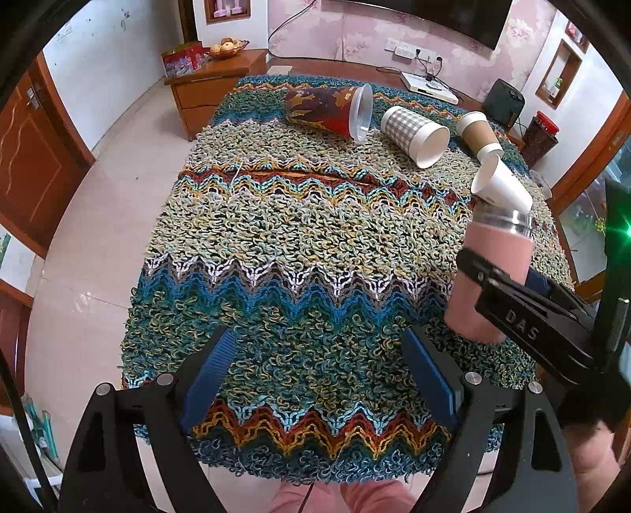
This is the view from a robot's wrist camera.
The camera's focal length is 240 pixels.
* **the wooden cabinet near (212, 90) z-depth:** 923 millimeters.
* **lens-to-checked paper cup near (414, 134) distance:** 261 millimeters.
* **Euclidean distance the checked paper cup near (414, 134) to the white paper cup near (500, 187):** 136 millimeters.
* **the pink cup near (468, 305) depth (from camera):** 160 millimeters.
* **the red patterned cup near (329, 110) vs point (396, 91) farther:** Point (396, 91).
